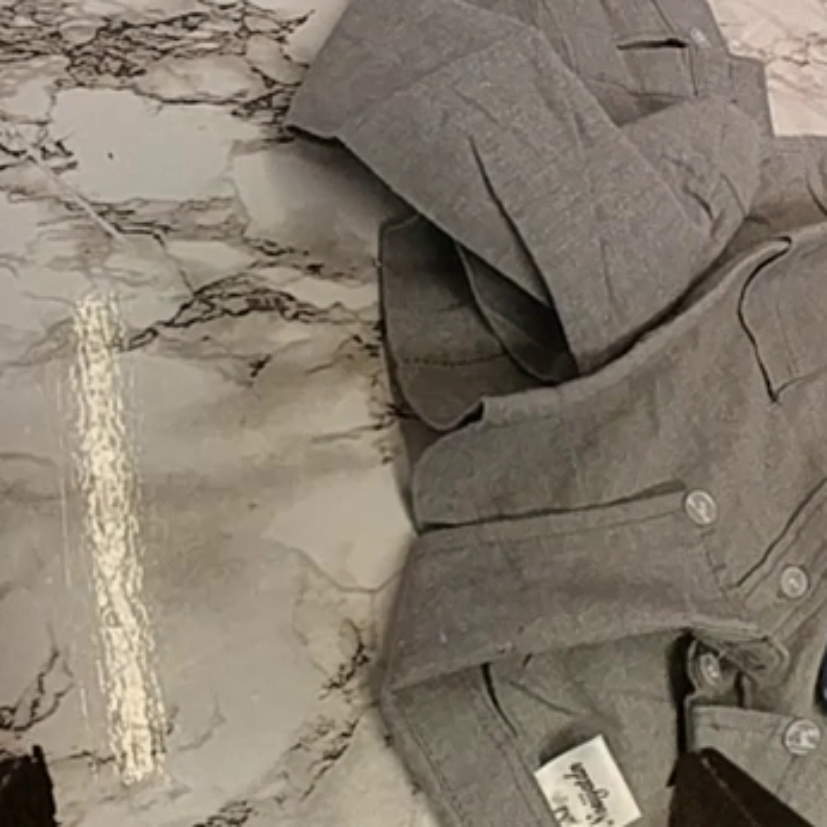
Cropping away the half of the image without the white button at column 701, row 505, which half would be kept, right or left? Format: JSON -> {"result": "right"}
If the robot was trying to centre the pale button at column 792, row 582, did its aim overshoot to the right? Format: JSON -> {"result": "no"}
